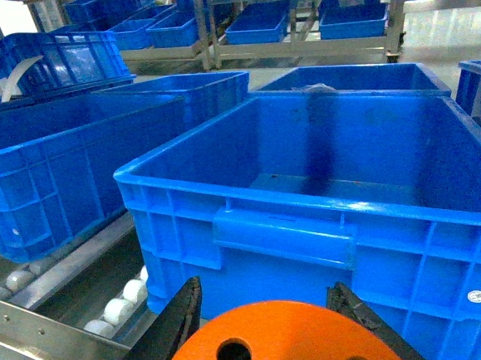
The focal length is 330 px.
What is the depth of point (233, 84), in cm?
99.7
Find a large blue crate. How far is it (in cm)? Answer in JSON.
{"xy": [395, 79], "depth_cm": 93.7}
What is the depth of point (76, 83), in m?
1.067
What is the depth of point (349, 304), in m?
0.093
